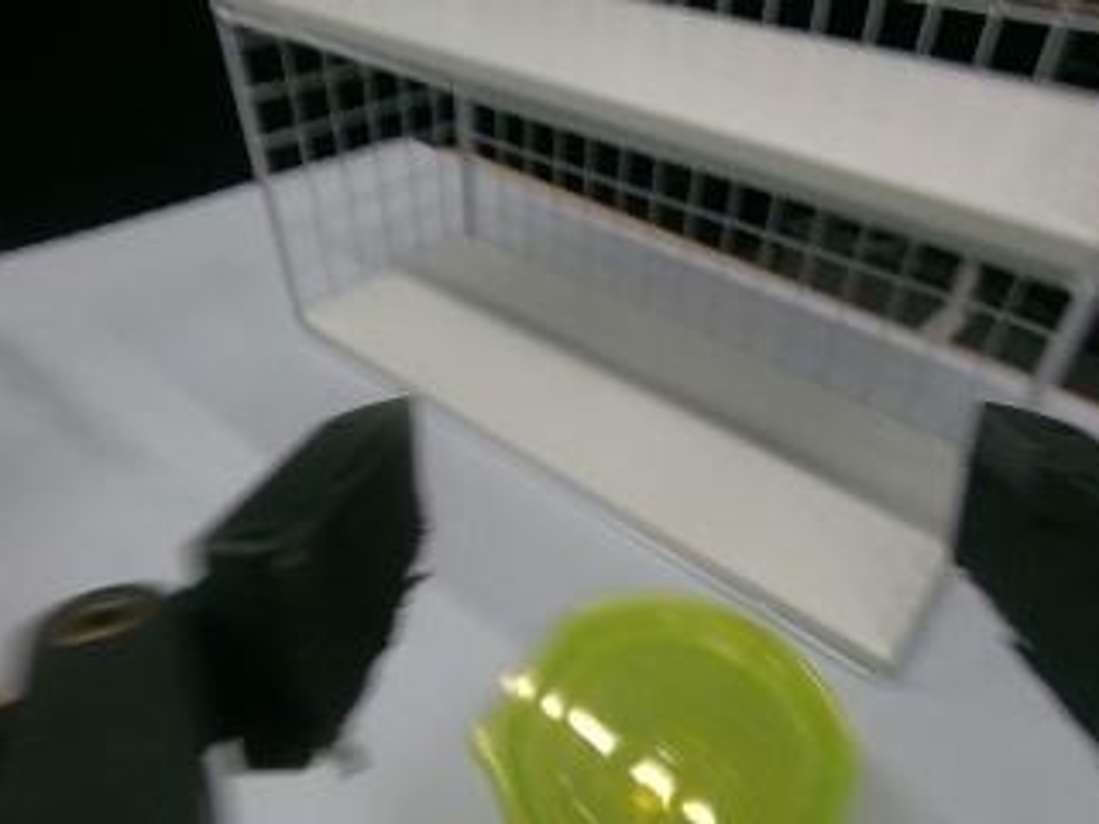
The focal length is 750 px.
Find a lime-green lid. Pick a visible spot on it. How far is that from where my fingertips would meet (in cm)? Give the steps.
Where the fingertips would meet: pixel (672, 455), depth ≈ 11.2 cm
Lime-green lid: pixel (667, 722), depth ≈ 23.4 cm
Forward = object depth - fingertip depth = 23.4 - 11.2 = 12.2 cm
Right of the fingertips ≈ 0.8 cm
Down from the fingertips ≈ 9.1 cm
Distance = sqrt(forward^2 + right^2 + down^2) = sqrt(12.2^2 + 0.8^2 + 9.1^2) = 15.2 cm
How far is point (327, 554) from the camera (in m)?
0.067
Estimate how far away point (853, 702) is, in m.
0.301
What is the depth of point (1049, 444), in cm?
8.2
